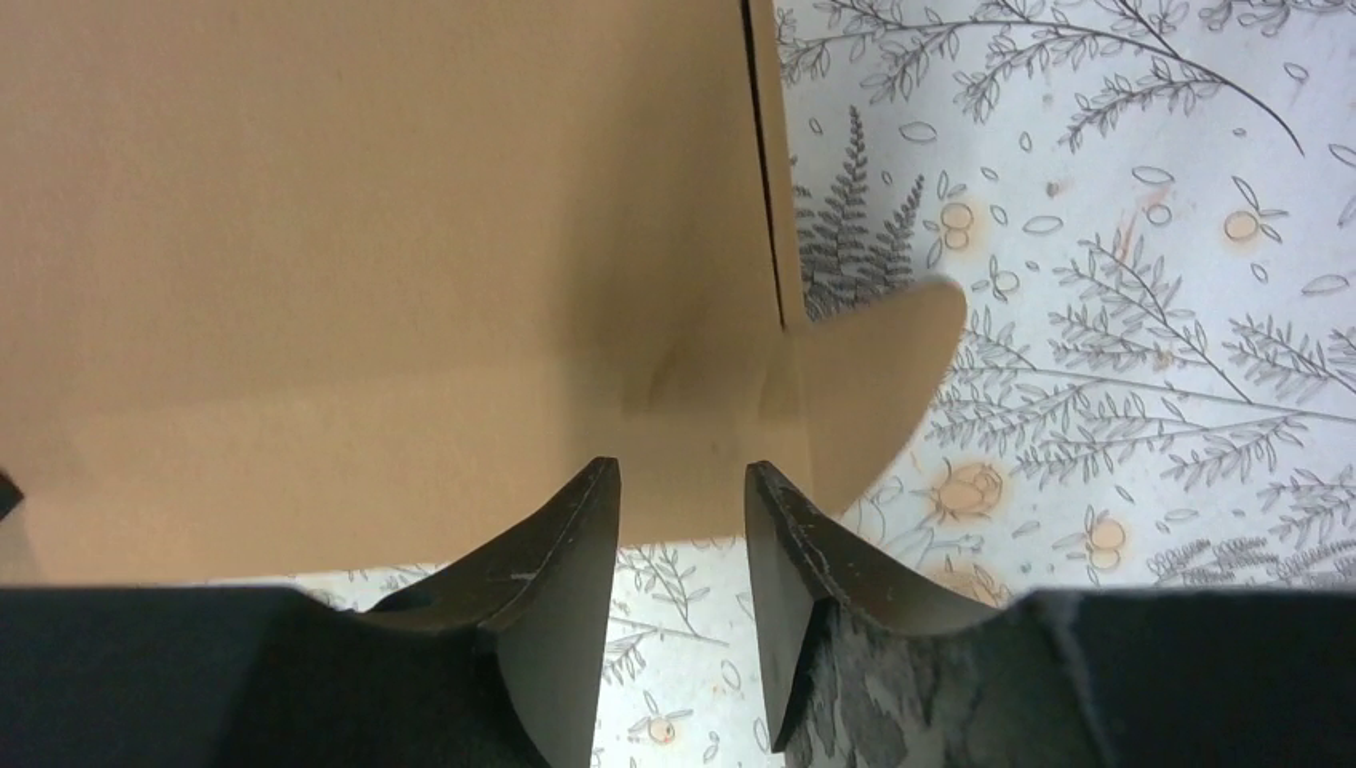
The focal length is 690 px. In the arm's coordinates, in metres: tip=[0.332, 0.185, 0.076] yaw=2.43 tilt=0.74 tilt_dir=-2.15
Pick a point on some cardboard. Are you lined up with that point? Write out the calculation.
Cardboard: pixel (392, 228)
Going straight down, the gripper lands at: (689, 459)
Offset right in the image ~ -0.065 m
Offset up in the image ~ 0.054 m
Image right, in the arm's axes = (cos(yaw), sin(yaw)) = (cos(2.43), sin(2.43)) = (-0.757, 0.653)
Image up, in the arm's axes = (-sin(yaw), cos(yaw)) = (-0.653, -0.757)
Move = offset right * image right + offset up * image up = -0.065 * (-0.757, 0.653) + 0.054 * (-0.653, -0.757) = (0.014, -0.083) m
Target = tip + move = (0.332, 0.185) + (0.014, -0.083) = (0.346, 0.102) m
Length of the move = sqrt(0.014**2 + (-0.083)**2) = 0.084 m
Lined up (within 0.02 m)? 0.084 >= 0.02, so no
